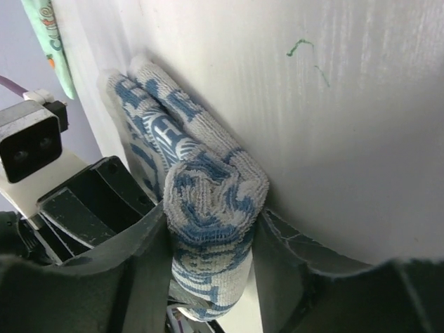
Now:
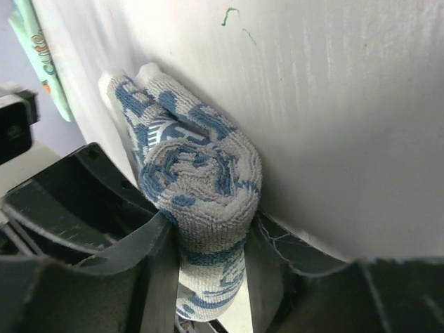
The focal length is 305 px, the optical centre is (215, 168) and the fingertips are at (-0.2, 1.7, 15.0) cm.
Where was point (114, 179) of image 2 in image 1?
[132, 194]
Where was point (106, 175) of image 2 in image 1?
[124, 190]
